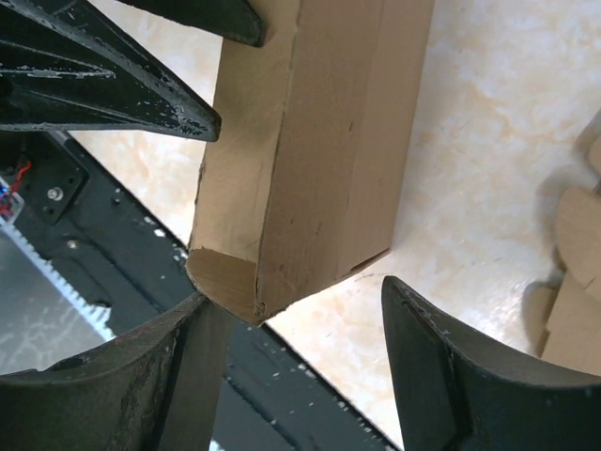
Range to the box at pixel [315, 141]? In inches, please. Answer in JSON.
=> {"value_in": 4.8}
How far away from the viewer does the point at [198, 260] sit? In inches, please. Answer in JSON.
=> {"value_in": 6.4}
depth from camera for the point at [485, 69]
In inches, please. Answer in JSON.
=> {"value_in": 12.0}
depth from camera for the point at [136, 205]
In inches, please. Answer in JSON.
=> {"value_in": 15.9}
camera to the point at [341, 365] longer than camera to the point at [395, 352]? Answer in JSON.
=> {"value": true}
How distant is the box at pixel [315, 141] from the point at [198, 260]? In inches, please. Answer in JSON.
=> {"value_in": 2.8}
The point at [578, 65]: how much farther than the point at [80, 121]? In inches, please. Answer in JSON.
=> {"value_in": 5.7}
